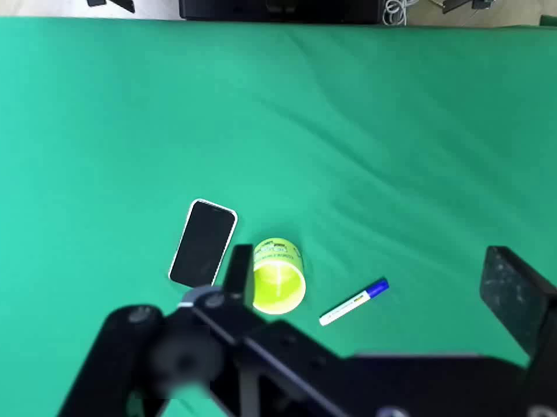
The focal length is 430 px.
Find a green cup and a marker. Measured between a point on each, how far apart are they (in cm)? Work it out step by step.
Green cup: at (280, 286), depth ~ 65.6 cm
Marker: at (350, 304), depth ~ 72.1 cm
Gap across the image ~ 12.4 cm
Depth gap = 72.1 - 65.6 = 6.5 cm
Straight-line distance = sqrt(gap across the image**2 + depth gap**2) = sqrt(12.4**2 + 6.5**2) = 14.0 cm
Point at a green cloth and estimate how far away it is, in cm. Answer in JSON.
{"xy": [440, 145], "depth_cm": 65.7}
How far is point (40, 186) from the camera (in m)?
0.658
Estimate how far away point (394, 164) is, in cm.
66.3
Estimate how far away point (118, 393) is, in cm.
8.3
